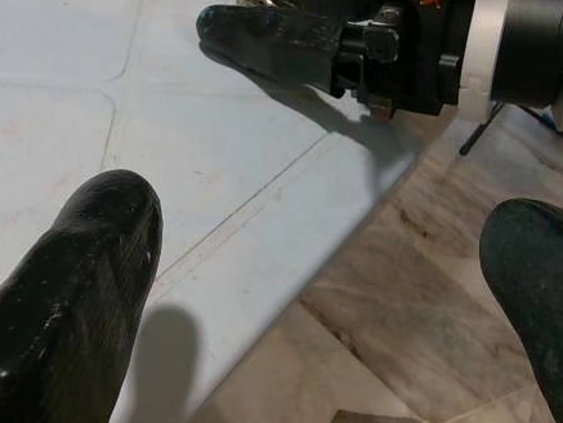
distance camera pixel (71, 354)
[cm] Answer in JSON. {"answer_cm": 6.3}
depth from camera for pixel (76, 41)
[cm] Answer in JSON. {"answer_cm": 19.6}
How far off is pixel (496, 239) from whoever took this picture, in cm? Answer in JSON. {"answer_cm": 9.7}
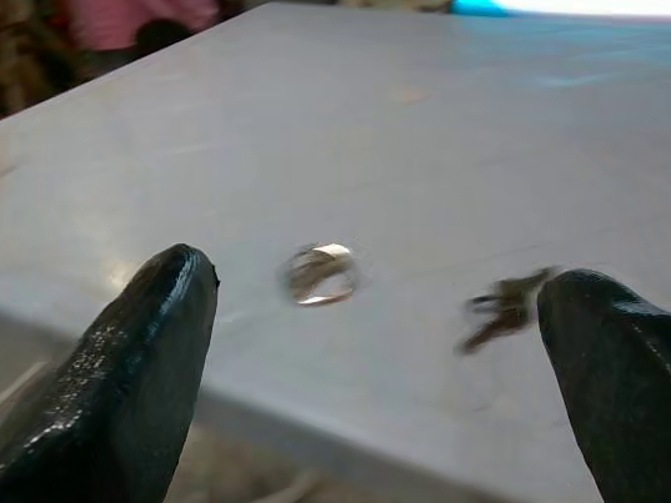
distance camera pixel (170, 147)
[cm] Answer in JSON. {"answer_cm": 40.2}
depth from camera for pixel (28, 323)
[cm] Answer in JSON. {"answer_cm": 24.0}
How far off is pixel (509, 275) from whoever took this picture, in cm? Answer in JSON. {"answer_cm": 25.1}
